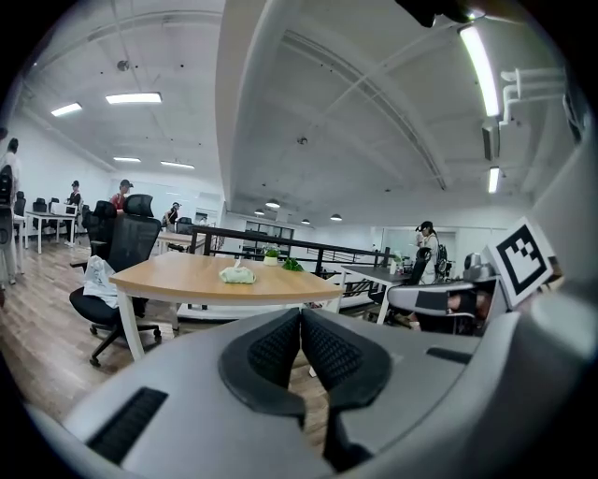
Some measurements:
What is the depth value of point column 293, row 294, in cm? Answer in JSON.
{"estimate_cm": 67.6}

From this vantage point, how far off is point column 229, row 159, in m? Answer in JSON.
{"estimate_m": 2.018}

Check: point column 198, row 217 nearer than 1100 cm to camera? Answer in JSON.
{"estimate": true}

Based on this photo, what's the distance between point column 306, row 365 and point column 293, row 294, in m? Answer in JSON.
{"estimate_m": 0.856}

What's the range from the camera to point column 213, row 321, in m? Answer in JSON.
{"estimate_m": 1.242}

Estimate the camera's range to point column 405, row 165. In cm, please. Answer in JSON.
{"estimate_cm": 323.8}

